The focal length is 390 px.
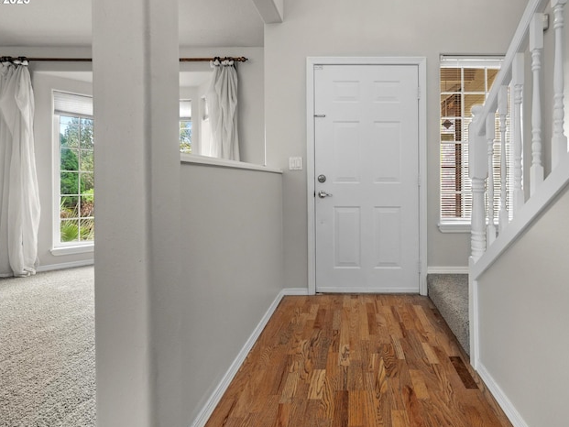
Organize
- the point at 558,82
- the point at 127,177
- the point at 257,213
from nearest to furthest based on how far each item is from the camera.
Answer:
1. the point at 127,177
2. the point at 558,82
3. the point at 257,213

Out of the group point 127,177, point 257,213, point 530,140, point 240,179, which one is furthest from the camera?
point 530,140

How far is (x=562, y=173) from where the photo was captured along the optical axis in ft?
3.99

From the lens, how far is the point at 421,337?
7.88 feet

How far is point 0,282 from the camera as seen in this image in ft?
13.3

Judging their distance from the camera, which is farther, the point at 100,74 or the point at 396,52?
the point at 396,52

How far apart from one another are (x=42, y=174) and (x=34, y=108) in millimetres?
777

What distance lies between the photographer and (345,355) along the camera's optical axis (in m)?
2.15

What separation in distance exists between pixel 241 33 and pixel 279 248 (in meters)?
2.43

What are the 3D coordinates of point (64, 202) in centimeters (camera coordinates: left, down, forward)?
(277, -13, 491)

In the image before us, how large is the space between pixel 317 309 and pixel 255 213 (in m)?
1.03

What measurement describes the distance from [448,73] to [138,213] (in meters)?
3.33

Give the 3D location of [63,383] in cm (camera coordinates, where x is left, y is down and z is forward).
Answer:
(103, 79, 182)

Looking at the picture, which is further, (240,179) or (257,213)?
(257,213)

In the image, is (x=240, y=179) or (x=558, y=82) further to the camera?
(x=240, y=179)

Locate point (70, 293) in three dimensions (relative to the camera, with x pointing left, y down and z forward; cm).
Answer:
(197, 74, 358)

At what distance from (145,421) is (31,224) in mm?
4190

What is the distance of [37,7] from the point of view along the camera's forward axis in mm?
3603

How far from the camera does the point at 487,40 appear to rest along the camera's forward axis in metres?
3.38

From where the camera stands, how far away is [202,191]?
5.16 ft

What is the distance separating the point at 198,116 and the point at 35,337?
323cm

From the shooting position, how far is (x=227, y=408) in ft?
5.36

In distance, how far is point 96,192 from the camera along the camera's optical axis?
110cm
